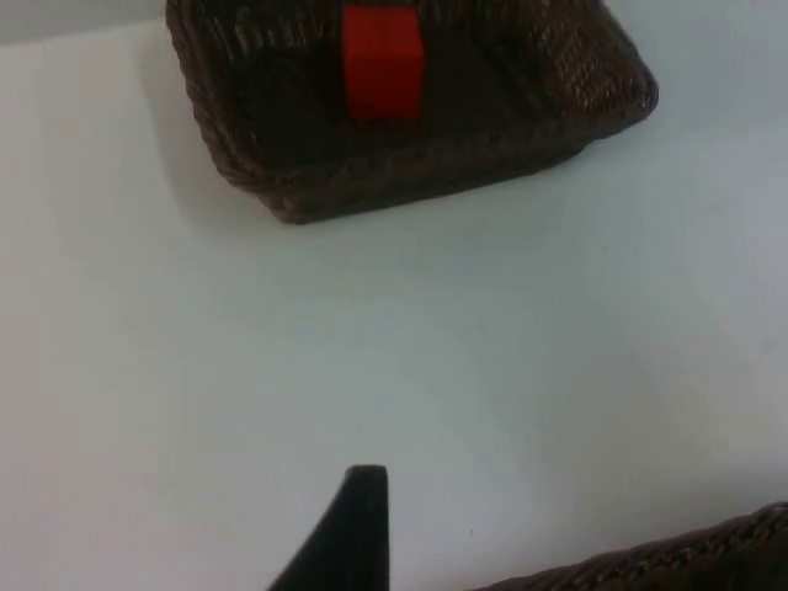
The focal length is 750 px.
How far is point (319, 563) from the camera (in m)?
0.086
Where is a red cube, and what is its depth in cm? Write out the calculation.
Position in the image: (383, 60)
Opposite edges: (342, 62), (422, 62)
Span in pixels = 422 - 342 = 80 px
Real span: about 5.2 cm
Depth = focal length * real span / span in pixels = 750 * 5.2 / 80 = 48.8 cm
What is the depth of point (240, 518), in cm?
39.8
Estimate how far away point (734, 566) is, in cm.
35.7
